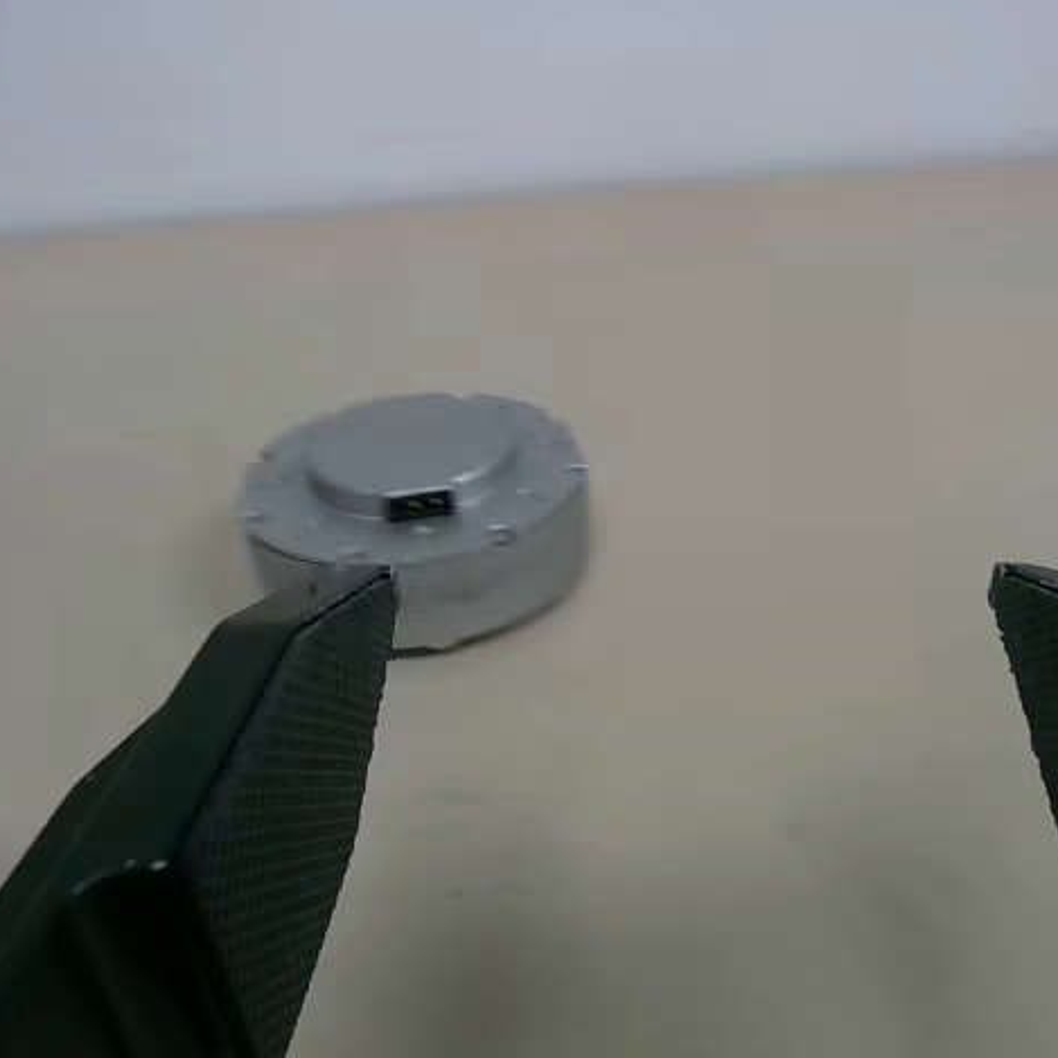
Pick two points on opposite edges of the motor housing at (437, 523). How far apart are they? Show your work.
True span ≈ 8.3 cm
Edges: (242, 523), (589, 523)
Span in pixels = 589 − 242 = 347 px
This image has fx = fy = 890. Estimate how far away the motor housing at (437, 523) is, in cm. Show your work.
Depth = focal length × true span / span in pixels = 890 × 8.3 / 347 = 21.3 cm
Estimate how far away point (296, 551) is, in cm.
19.7
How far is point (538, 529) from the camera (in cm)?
21.0
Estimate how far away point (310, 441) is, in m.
0.23
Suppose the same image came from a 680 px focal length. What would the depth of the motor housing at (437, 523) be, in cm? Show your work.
Depth = focal length × true span / span in pixels = 680 × 8.3 / 347 = 16.3 cm
